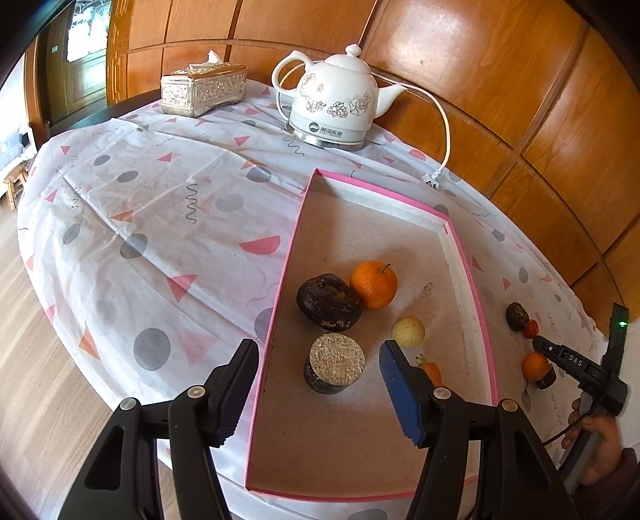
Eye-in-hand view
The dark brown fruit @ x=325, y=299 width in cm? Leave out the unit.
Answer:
4.3
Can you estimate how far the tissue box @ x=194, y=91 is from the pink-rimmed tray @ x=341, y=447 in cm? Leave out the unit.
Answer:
55.6
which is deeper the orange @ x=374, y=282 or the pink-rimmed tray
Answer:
orange
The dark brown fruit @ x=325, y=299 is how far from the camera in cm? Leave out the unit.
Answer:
16.0
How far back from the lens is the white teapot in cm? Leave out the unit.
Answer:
30.9
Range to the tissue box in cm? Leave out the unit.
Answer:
31.7
